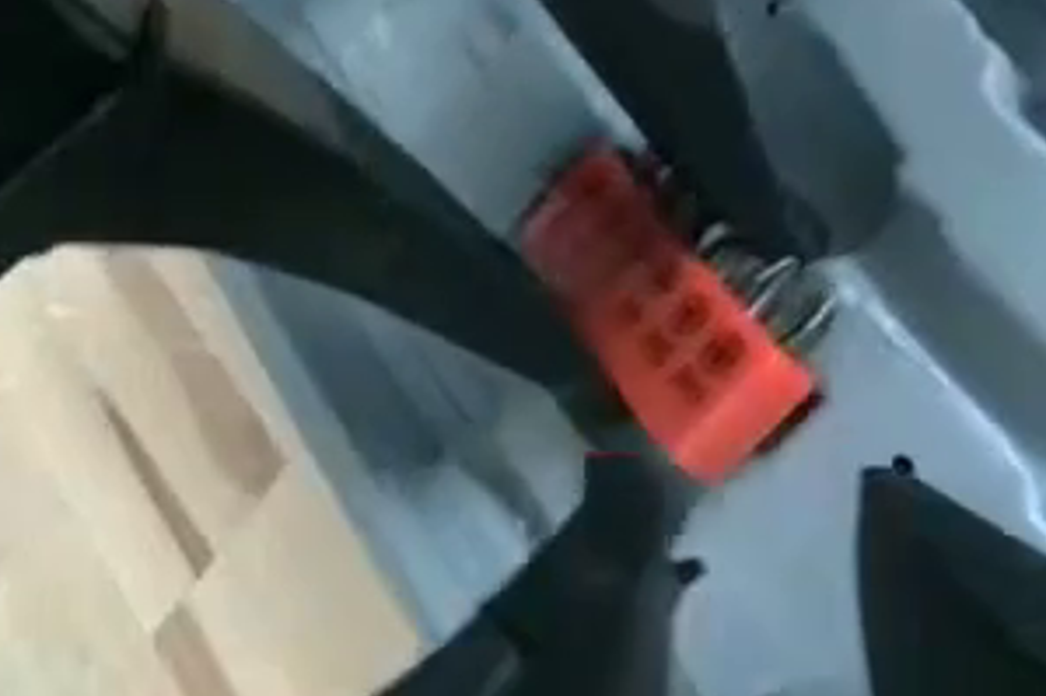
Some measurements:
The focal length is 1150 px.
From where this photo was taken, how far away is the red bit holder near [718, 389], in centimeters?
13.2 centimeters.

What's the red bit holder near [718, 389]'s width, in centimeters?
1.8 centimeters.

